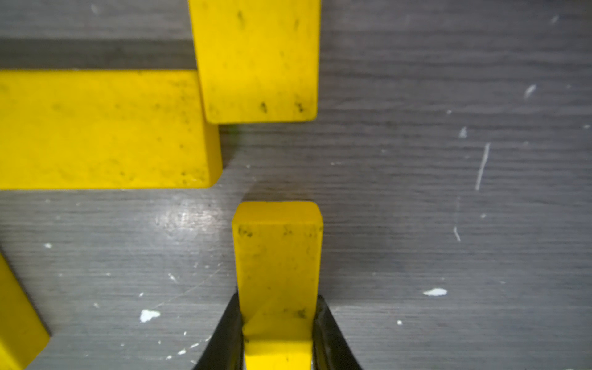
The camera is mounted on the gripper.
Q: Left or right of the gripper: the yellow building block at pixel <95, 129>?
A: Left.
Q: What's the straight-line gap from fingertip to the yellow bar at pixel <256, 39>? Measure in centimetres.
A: 9.5 cm.
